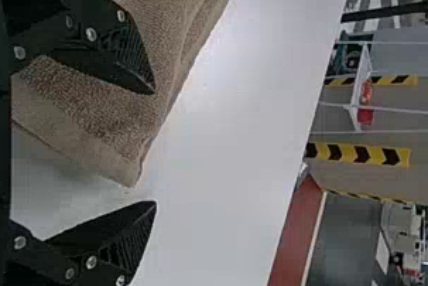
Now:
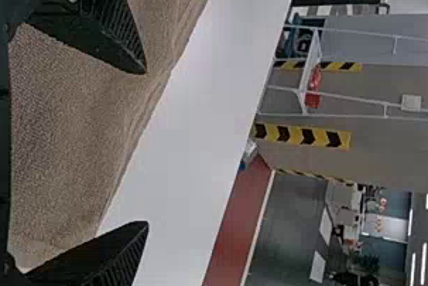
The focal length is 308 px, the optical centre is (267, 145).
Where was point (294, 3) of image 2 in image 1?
[342, 19]
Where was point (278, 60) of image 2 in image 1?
[327, 77]
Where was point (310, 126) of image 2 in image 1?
[363, 144]
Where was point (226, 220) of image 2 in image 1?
[278, 243]
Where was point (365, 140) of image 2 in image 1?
[427, 156]
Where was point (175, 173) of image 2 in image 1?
[231, 171]
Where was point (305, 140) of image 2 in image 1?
[359, 159]
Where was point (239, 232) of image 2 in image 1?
[291, 258]
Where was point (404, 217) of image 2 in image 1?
out of view
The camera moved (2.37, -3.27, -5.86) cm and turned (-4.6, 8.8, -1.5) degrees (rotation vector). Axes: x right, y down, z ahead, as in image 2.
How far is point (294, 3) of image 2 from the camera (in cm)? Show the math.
Same point in image 1: (342, 19)
Lens distortion: small
With the camera's turn undone = (342, 19) rotated by (4.6, -8.8, 1.5) degrees = (299, -6)
Disparity in y = -6 - 3 = -9 px, too small to triangulate
Estimated depth: about 216.9 cm
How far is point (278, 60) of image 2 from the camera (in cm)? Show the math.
Same point in image 1: (327, 77)
Lens distortion: small
With the camera's turn undone = (327, 77) rotated by (4.6, -8.8, 1.5) degrees = (282, 53)
Disparity in y = 53 - 60 = -7 px, too small to triangulate
Estimated depth: about 260.2 cm
